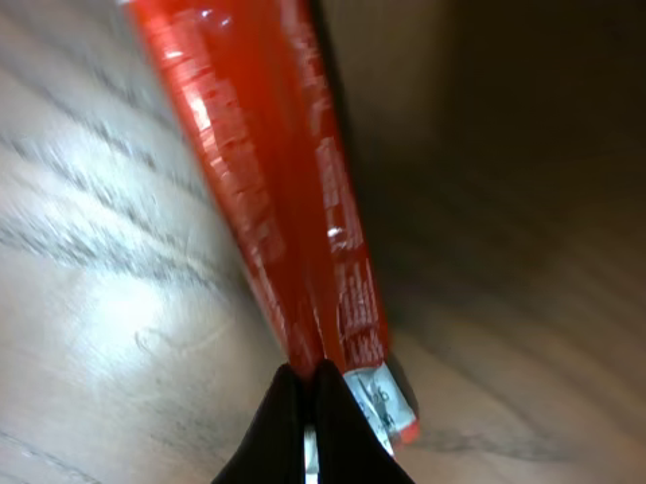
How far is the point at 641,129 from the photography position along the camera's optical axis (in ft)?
0.30

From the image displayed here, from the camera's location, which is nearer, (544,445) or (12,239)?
(12,239)

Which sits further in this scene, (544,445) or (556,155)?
(544,445)

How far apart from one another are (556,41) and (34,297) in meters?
0.12

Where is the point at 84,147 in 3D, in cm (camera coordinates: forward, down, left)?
(8.1, -1.8, 4.6)

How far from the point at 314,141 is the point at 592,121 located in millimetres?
56

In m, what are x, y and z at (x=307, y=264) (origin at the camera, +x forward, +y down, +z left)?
(0.090, 0.005, 0.003)

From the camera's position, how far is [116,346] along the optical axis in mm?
99

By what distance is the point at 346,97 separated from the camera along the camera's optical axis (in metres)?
0.08

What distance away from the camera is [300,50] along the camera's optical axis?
76 millimetres

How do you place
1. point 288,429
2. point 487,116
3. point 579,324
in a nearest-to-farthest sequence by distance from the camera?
point 288,429, point 487,116, point 579,324

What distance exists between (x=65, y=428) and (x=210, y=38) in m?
0.10

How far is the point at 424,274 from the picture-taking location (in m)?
0.10

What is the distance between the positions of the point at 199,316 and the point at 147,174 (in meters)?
0.03

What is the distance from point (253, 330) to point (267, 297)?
1.4 cm

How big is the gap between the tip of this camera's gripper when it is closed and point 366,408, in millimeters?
22

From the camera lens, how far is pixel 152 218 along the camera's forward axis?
8.8cm

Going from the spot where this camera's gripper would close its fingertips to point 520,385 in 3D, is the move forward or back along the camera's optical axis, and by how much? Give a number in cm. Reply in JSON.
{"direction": "forward", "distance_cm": 2.1}

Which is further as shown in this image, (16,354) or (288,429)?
(16,354)

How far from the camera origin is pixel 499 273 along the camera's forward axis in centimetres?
10.1

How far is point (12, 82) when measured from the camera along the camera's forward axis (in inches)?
2.94

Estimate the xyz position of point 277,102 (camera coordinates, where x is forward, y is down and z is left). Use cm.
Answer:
(7.8, -2.5, 0.8)

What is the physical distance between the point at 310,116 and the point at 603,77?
0.06 metres

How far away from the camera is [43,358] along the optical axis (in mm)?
98

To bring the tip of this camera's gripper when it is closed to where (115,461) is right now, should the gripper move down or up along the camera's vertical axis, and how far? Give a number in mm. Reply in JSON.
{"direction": "down", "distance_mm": 25}

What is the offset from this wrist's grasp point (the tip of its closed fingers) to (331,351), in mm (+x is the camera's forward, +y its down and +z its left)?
(4, -10, -8)

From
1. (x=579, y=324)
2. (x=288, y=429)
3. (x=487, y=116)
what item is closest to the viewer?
(x=288, y=429)
